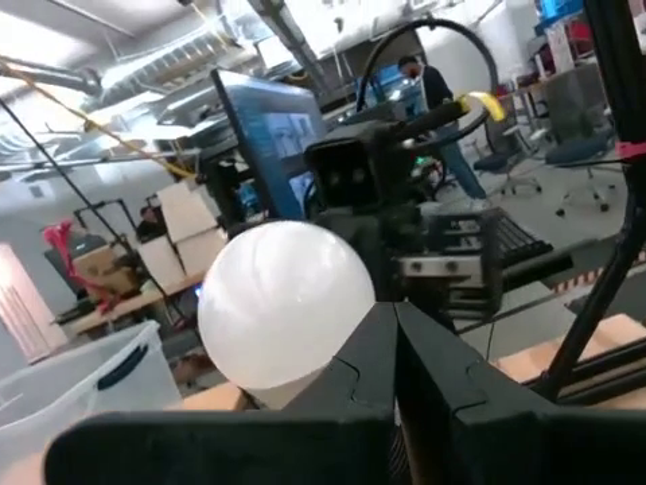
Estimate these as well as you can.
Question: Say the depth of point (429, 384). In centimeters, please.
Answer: 6.7 cm

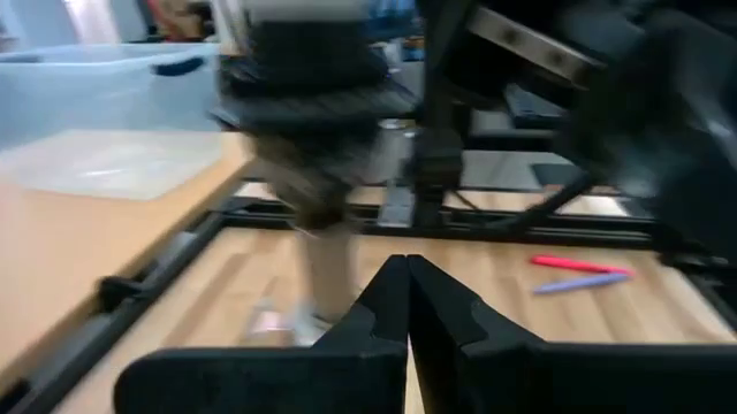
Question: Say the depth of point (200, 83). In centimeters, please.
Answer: 74.4 cm

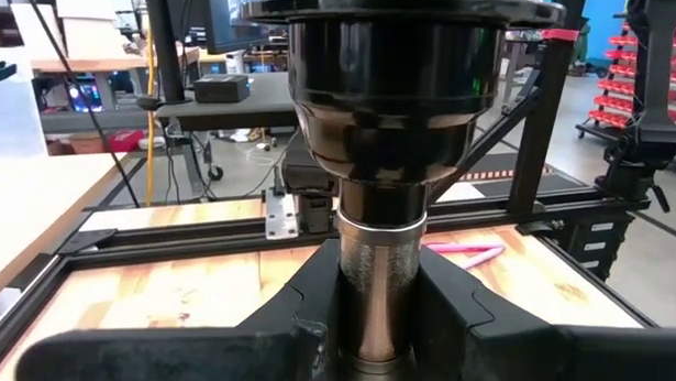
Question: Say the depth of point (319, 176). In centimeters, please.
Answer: 47.7 cm

